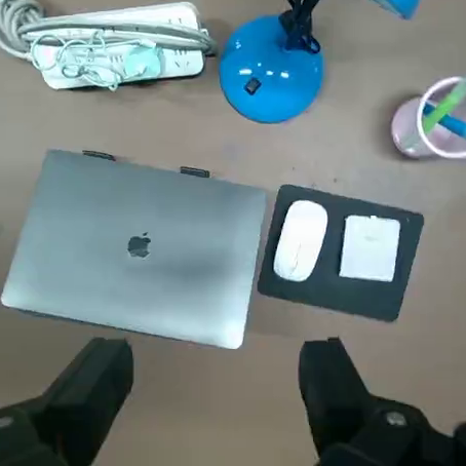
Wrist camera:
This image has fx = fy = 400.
Operator: Sweeping upward from the bottom border of the picture, would the blue desk lamp be reached before the white mouse?
Robot: No.
Operator: Looking from the camera, on which side of the blue desk lamp would you fail to find the silver laptop, right or left?
Robot: Right.
Operator: In the camera view, does sliding the silver laptop away from the blue desk lamp mean moving it left or right?
Robot: Left.
Operator: Would tapping the white mouse from the left move it closer to the middle of the image?
Robot: No.
Operator: Someone mistakenly called the bigger of these two the smaller one. Which did they call smaller, the white mouse or the silver laptop?
Robot: The silver laptop.
Operator: The silver laptop is bigger than the white mouse in real life: true or false?
Robot: True.
